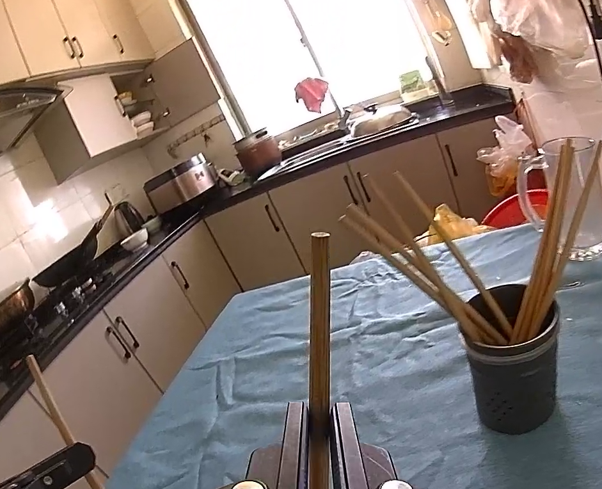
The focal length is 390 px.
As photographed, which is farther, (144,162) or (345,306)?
(144,162)

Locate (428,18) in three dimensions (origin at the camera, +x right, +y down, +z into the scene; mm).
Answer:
(597, -1133, 1630)

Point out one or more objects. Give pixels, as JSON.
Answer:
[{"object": "clear glass jug", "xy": [576, 202]}]

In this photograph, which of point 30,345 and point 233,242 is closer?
point 30,345

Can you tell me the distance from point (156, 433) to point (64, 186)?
1.72m

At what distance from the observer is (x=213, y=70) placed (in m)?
2.14

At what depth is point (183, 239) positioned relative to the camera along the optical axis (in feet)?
5.42

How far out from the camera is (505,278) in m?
0.46

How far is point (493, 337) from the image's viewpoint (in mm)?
269

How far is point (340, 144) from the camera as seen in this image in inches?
67.68

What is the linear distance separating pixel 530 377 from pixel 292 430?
8.70 inches

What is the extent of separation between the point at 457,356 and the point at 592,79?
62.7 centimetres

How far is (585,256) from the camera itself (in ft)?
1.39

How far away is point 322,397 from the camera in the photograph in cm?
10.9

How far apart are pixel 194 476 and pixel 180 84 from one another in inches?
86.81

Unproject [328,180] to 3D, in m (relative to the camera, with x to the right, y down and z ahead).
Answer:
(0.110, -0.262, 1.594)

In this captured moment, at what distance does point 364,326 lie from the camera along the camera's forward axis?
502 millimetres

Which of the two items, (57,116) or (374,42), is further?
(374,42)
